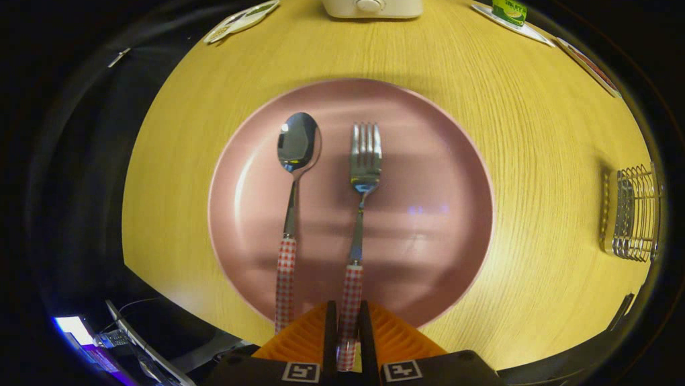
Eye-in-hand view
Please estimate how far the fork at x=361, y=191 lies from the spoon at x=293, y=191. ~5.2 cm.
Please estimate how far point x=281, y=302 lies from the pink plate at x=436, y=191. ~13.8 cm.
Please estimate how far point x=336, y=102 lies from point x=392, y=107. ~4.7 cm.
